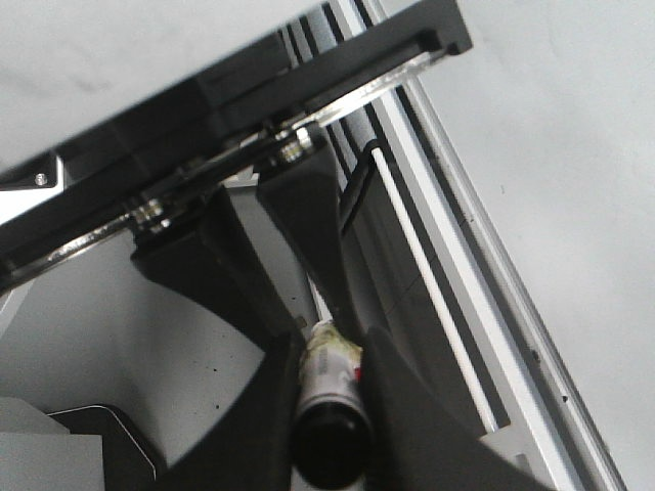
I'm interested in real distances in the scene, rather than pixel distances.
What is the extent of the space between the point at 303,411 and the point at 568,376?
0.900 ft

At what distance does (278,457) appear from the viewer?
68mm

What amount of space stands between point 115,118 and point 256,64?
0.112 feet

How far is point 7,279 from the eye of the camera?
0.13 meters

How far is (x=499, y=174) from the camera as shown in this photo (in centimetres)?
34.5

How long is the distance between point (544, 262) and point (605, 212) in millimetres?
56

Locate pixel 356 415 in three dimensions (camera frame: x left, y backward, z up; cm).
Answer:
(-0.4, -8.6, -3.1)

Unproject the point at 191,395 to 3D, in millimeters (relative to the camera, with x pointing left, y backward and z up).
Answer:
(290, -1047, -333)

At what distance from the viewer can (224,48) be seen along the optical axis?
0.228 ft

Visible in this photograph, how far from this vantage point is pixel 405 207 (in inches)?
19.17

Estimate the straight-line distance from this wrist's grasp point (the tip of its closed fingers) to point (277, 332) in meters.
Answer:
0.04

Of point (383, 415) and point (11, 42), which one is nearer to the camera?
point (11, 42)

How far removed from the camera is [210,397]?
3.450ft

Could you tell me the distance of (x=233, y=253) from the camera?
0.472 ft

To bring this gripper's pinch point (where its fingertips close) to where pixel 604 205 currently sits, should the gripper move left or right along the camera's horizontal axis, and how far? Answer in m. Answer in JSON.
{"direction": "right", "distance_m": 0.145}

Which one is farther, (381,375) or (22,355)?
(22,355)

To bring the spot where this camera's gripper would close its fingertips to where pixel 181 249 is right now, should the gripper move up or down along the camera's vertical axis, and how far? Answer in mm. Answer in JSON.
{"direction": "up", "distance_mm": 28}

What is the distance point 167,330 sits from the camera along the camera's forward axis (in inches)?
43.70

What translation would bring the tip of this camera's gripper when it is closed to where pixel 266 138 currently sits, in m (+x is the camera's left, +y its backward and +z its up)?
(0.017, -0.008, 0.056)

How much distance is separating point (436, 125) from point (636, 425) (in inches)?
9.74

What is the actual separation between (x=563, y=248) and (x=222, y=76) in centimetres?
25.1

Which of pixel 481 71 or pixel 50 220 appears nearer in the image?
pixel 50 220

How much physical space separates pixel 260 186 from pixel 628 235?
0.21 m

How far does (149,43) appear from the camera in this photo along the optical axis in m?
0.06

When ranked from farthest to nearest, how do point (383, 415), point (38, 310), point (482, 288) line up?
point (38, 310) > point (482, 288) > point (383, 415)

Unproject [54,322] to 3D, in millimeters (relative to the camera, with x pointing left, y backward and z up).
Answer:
(585, -1068, -185)

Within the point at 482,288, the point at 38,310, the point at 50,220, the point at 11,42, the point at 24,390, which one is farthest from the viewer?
the point at 38,310
